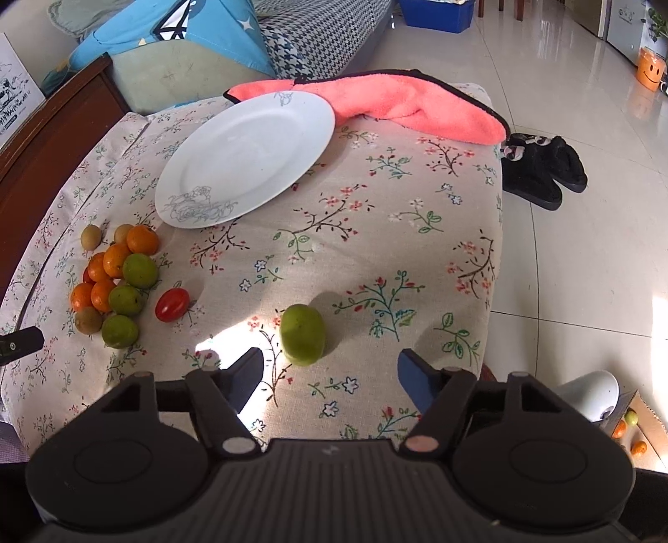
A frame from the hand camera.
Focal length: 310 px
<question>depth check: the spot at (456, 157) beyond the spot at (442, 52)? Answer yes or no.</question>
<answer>no</answer>
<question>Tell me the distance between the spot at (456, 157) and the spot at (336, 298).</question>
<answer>169 mm</answer>
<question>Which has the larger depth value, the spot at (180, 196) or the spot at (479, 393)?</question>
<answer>the spot at (180, 196)</answer>
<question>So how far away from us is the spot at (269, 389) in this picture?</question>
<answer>182 mm</answer>
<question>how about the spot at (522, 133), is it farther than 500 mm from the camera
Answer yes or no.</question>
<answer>yes</answer>
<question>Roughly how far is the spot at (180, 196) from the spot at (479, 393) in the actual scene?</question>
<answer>303 mm</answer>
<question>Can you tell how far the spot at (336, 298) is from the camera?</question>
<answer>201 mm</answer>
